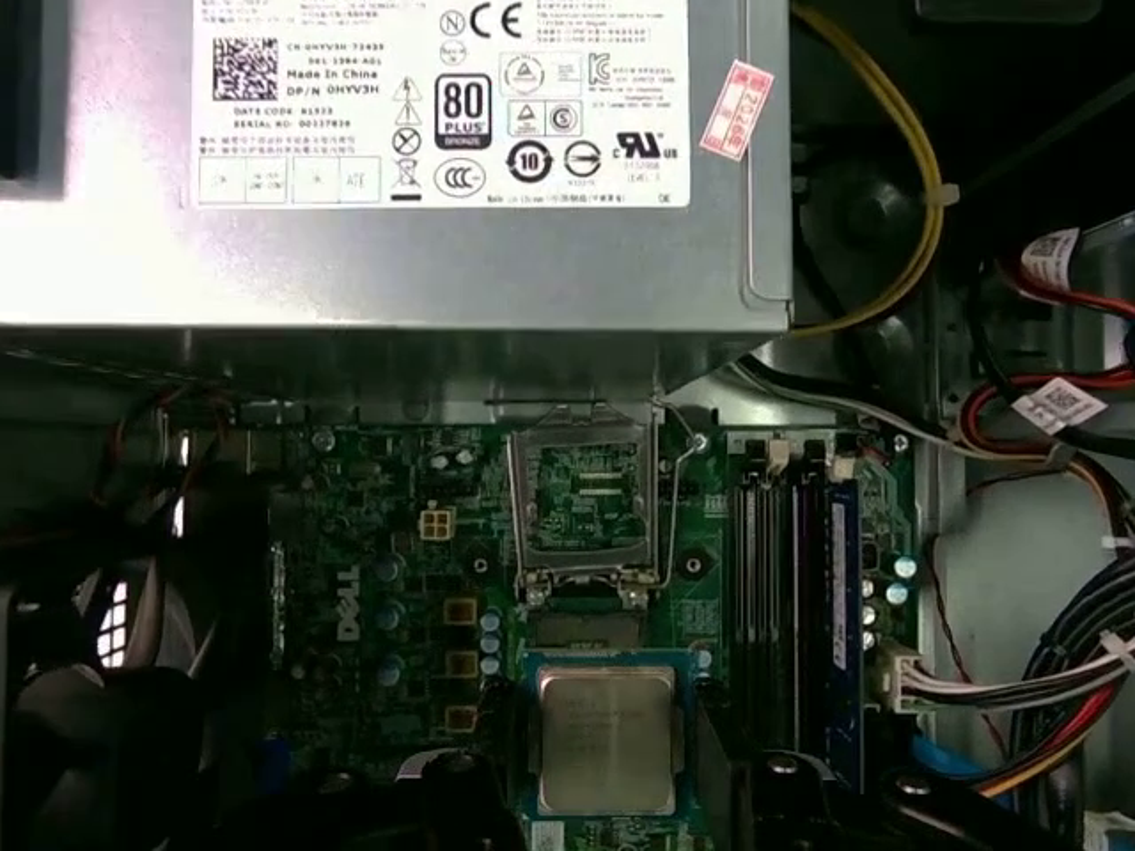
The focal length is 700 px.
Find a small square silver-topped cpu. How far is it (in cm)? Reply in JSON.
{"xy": [609, 754], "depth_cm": 15.0}
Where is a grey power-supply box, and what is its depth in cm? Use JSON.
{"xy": [451, 199], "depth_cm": 10.8}
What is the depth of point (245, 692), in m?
0.193
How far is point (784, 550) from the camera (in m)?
0.246
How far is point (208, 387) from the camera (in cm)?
19.3
